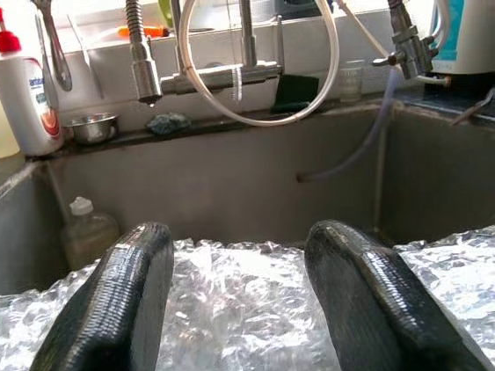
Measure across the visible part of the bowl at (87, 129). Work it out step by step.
Real span: about 6.6 cm
Edges: (71, 132), (116, 125)
Span in the image = sqrt((116 - 71)^2 + (132 - 125)^2) = 46 px
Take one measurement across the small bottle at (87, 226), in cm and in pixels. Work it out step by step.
Real span: about 7.6 cm
Edges: (65, 251), (102, 212)
Span in the image = sqrt((102 - 65)^2 + (251 - 212)^2) = 54 px
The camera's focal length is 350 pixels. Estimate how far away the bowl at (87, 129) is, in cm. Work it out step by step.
Distance from the camera = focal length * real span / span in the image = 350 * 6.6 / 46 = 50.2 cm
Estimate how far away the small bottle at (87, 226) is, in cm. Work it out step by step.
Distance from the camera = focal length * real span / span in the image = 350 * 7.6 / 54 = 49.3 cm
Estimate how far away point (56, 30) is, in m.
0.506
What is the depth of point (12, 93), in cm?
46.5
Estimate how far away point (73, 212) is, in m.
0.496
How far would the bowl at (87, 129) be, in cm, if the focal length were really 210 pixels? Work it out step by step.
Distance from the camera = focal length * real span / span in the image = 210 * 6.6 / 46 = 30.1 cm
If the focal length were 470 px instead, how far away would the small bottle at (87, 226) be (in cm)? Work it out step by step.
Distance from the camera = focal length * real span / span in the image = 470 * 7.6 / 54 = 66.1 cm
